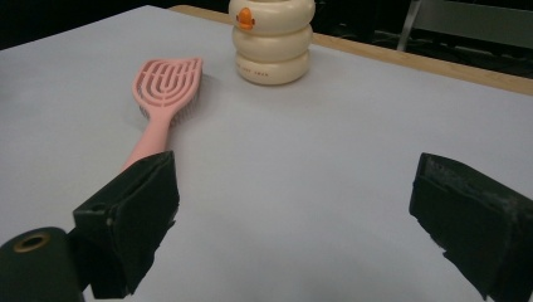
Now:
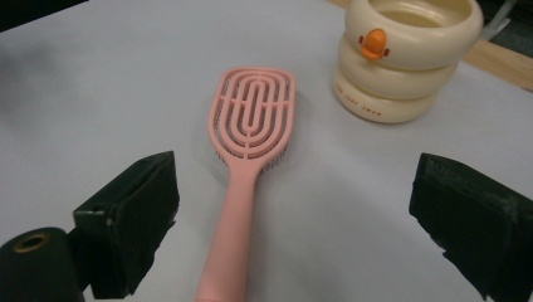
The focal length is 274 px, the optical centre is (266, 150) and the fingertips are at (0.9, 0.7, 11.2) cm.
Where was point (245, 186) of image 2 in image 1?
[161, 122]
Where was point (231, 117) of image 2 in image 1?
[152, 83]
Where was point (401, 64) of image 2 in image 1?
[268, 30]
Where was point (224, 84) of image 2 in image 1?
[146, 66]
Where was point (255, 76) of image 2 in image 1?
[172, 62]
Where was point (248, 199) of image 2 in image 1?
[163, 128]
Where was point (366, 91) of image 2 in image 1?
[254, 59]
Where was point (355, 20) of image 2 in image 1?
[232, 8]
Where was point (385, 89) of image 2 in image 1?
[266, 54]
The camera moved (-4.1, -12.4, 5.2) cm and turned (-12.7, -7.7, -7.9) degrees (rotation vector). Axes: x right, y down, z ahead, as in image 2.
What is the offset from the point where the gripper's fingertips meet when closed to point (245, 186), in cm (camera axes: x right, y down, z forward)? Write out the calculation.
In image 1: (161, 122)
Lens distortion: small
With the camera's turn undone = (161, 122) rotated by (12.7, 7.7, 7.9) degrees = (206, 49)
Parallax in y = 49 - 186 = -137 px
Pixels from centre = 49 - 150 = -101 px
Depth = (focal length * move down - pixels from centre * move ahead) / parallax = (274 * (-12.4) - (-101) * 5.2) / (-137) = (-3397.6 - (-525.2)) / (-137) = -2872.4 / (-137) = 21.0 cm
Right of the camera = (x - centre x) * depth / focal length = (245 - 266) * 21.0 / 274 = -1.6 cm
Down from the camera = (y - centre y) * depth / focal length = (186 - 150) * 21.0 / 274 = 2.8 cm
From the fingertips = (right, down, depth) - fingertips = (-1.6, 2.8, 21.0) - (0.9, 0.7, 11.2) = (-2.5, 2.1, 9.8) cm
Between the fingers? no
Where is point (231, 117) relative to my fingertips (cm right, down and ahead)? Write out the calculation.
In image 1: (152, 83)
Lens distortion: small
With the camera's turn undone = (152, 83) rotated by (12.7, 7.7, 7.9) degrees = (200, 5)
Parallax in y = 5 - 117 = -112 px
Pixels from centre = 5 - 150 = -145 px
Depth = (focal length * move down - pixels from centre * move ahead) / parallax = (274 * (-12.4) - (-145) * 5.2) / (-112) = (-3397.6 - (-754)) / (-112) = -2643.6 / (-112) = 23.6 cm
Right of the camera = (x - centre x) * depth / focal length = (231 - 266) * 23.6 / 274 = -3.0 cm
Down from the camera = (y - centre y) * depth / focal length = (117 - 150) * 23.6 / 274 = -2.8 cm
From the fingertips = (right, down, depth) - fingertips = (-3.0, -2.8, 23.6) - (0.9, 0.7, 11.2) = (-3.9, -3.5, 12.4) cm
Between the fingers? no
